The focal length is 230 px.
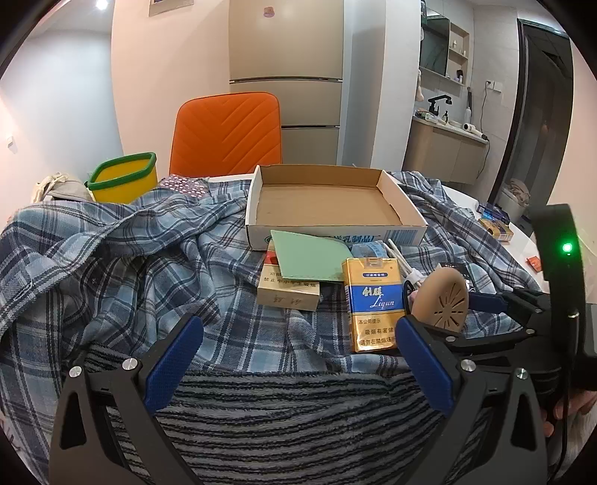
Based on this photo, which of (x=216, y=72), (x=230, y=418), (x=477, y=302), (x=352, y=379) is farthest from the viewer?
(x=216, y=72)

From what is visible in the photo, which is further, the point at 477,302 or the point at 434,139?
the point at 434,139

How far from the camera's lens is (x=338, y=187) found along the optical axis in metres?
0.414

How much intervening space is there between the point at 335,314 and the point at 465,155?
1733 mm

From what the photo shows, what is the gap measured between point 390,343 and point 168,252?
0.257 metres

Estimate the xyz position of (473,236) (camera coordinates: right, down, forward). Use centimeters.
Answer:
(28.6, -2.0, 29.1)

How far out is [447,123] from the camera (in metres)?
1.314

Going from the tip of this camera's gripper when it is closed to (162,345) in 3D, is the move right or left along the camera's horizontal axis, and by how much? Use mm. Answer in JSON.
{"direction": "left", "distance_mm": 53}

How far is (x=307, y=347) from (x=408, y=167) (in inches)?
60.53

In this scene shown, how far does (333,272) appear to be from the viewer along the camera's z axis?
0.727 ft

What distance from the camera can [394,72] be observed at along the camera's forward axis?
34.32 inches

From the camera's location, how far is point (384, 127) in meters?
1.092

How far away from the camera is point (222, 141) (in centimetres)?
60.6

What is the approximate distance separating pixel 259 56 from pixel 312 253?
976 mm

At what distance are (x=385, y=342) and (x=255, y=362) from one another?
112 mm

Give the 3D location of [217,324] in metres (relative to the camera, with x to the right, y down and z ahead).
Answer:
(-0.073, 0.068, 0.192)

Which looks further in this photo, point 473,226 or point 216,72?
point 216,72

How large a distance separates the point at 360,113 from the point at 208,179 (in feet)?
3.919

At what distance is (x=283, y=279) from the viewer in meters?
0.206

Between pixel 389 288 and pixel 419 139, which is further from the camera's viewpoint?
pixel 419 139

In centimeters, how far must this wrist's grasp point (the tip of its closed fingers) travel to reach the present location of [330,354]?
7.0

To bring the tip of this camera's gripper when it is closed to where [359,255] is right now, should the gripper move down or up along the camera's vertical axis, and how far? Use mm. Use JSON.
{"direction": "up", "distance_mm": 28}

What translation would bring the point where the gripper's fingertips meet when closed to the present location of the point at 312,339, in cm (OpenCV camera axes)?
(1.3, 4.0, 4.9)

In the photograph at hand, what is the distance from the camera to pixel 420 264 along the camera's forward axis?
0.274 metres

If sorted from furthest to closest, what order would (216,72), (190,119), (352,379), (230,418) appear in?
(216,72) → (190,119) → (352,379) → (230,418)

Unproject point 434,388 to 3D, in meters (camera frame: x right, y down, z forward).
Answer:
(0.049, 0.050, 0.060)

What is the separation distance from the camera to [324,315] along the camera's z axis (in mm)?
218
